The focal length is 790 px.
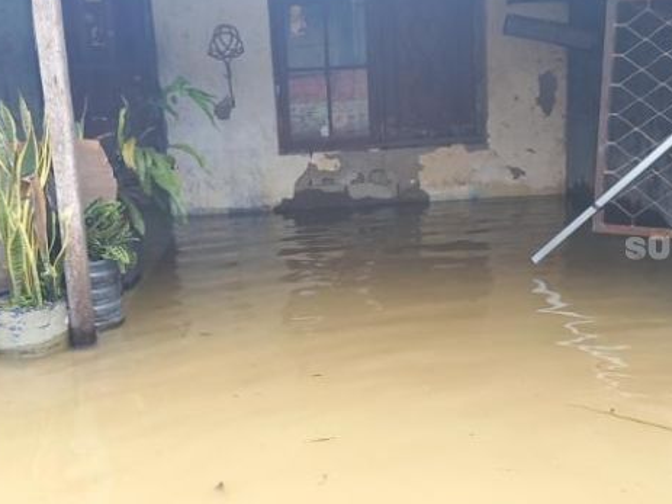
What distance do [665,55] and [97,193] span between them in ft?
10.7

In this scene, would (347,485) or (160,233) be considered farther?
(160,233)

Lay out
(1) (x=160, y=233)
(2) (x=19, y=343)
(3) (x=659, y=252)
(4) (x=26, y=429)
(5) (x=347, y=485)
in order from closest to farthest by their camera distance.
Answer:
1. (5) (x=347, y=485)
2. (4) (x=26, y=429)
3. (2) (x=19, y=343)
4. (3) (x=659, y=252)
5. (1) (x=160, y=233)

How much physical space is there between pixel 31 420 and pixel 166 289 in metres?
1.69

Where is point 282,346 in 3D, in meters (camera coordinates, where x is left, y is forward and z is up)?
(0.23, 3.42, -0.40)

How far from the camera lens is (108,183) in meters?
3.99

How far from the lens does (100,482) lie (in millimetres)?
2358

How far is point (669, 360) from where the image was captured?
2.99m

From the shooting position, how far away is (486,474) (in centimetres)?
225

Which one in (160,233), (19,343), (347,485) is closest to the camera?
(347,485)

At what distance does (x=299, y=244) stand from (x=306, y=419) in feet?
9.49

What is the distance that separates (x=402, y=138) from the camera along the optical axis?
6974 millimetres

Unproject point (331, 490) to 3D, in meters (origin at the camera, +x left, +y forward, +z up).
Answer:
(0.01, 2.23, -0.67)

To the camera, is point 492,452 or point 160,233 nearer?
point 492,452

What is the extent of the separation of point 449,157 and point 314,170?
1.20 m

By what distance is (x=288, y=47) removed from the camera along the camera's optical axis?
6.81 m

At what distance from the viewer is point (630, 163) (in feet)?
18.6

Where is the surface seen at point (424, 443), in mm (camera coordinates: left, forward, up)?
(-277, 2460, -598)

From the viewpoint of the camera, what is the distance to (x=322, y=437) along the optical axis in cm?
255

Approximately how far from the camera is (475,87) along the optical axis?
6.92m

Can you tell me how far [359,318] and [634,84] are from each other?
301 cm

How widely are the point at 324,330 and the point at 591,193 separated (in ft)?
12.4
